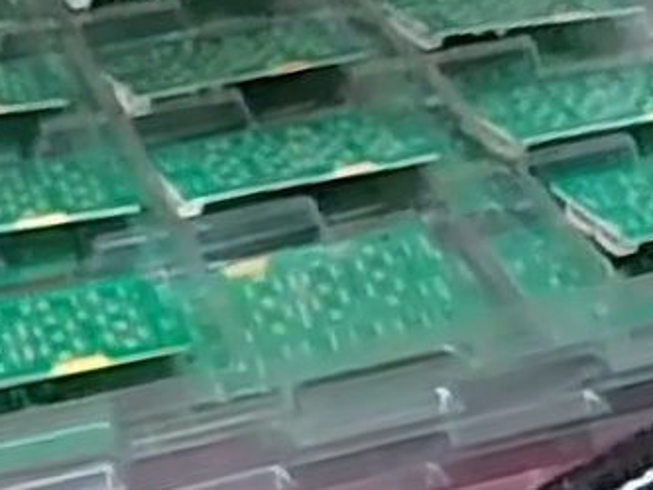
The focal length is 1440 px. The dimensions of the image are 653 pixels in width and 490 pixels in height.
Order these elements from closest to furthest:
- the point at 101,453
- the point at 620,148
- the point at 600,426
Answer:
the point at 101,453, the point at 600,426, the point at 620,148

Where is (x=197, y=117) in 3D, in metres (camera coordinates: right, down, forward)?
(-0.046, -0.046, 0.519)

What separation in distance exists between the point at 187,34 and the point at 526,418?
214 mm

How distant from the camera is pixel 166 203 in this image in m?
0.467

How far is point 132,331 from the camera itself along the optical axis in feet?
1.368

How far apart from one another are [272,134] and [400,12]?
98mm

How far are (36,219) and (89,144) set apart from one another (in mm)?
46

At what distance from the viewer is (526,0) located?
601mm

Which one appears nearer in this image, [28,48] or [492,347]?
[492,347]

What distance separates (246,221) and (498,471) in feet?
0.371

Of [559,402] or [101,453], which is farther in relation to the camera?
[559,402]

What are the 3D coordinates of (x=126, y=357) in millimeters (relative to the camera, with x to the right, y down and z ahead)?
(-57, 32, 409)

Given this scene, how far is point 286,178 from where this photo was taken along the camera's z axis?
48.1cm

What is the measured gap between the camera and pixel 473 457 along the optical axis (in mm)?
446

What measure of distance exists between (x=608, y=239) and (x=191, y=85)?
16.2 centimetres

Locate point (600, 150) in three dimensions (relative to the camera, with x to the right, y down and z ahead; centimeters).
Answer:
(9.4, -3.2, 51.1)

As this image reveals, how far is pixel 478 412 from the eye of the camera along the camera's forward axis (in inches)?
17.76

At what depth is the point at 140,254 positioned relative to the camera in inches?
17.92

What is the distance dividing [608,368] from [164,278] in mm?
139

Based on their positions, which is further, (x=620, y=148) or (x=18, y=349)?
(x=620, y=148)

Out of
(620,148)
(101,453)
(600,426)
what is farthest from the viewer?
(620,148)

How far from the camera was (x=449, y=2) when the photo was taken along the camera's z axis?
0.593m

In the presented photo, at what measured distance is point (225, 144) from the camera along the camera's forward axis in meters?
0.503
